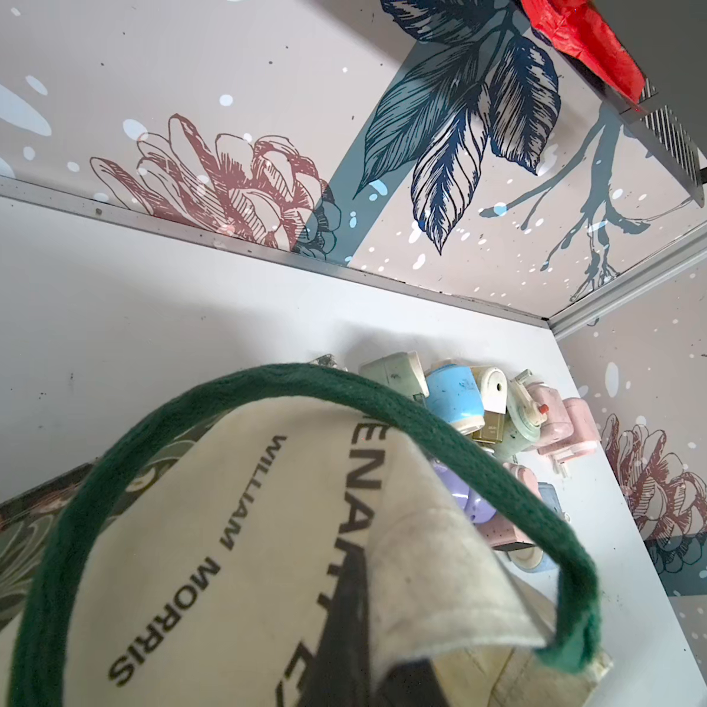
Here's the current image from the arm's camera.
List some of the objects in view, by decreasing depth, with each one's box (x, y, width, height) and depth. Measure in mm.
- pink jar: [537, 398, 63, 64], 560 mm
- red plastic bag: [522, 0, 123, 104], 203 mm

